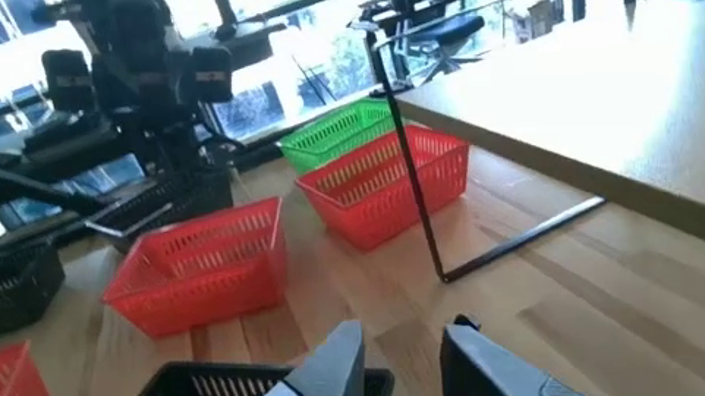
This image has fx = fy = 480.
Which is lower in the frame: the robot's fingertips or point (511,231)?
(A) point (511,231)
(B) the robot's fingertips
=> B
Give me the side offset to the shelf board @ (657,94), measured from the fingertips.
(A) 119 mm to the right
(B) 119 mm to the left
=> A
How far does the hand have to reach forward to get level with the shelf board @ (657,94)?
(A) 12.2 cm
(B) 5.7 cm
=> A
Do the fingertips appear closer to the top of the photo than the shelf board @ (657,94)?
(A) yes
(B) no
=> B
